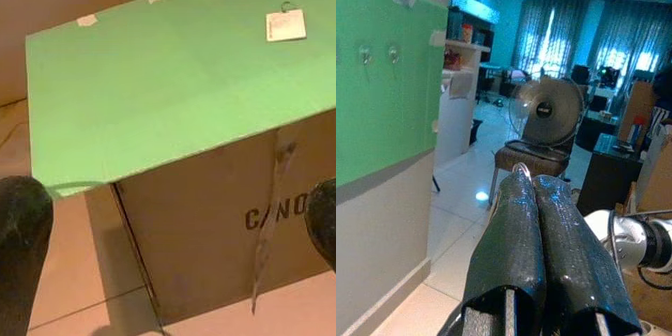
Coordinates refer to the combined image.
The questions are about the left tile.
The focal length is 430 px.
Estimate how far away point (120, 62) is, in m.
0.645
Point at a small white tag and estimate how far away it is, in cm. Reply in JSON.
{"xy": [283, 24], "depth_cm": 60.5}
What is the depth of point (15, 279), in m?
0.075
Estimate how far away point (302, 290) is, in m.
0.850
